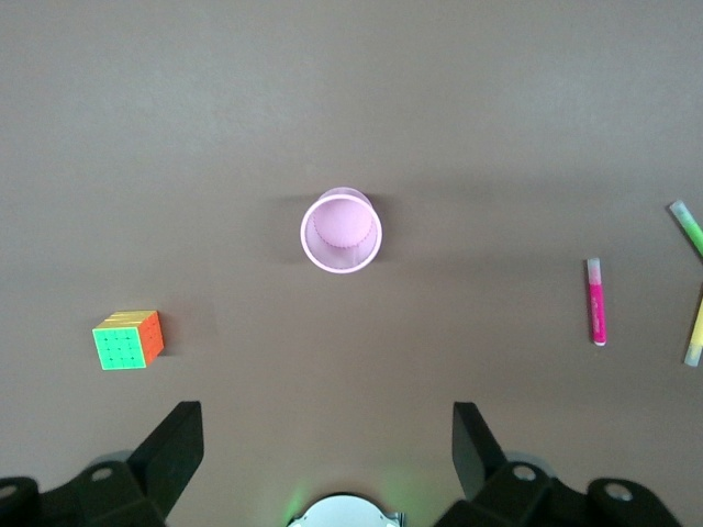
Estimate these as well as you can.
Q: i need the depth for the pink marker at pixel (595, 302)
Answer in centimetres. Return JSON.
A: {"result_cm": 59}
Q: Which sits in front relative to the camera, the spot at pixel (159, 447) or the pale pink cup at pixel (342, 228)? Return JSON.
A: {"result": "spot at pixel (159, 447)"}
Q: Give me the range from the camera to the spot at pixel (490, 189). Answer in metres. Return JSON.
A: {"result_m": 0.55}
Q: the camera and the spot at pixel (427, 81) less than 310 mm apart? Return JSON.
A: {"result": false}
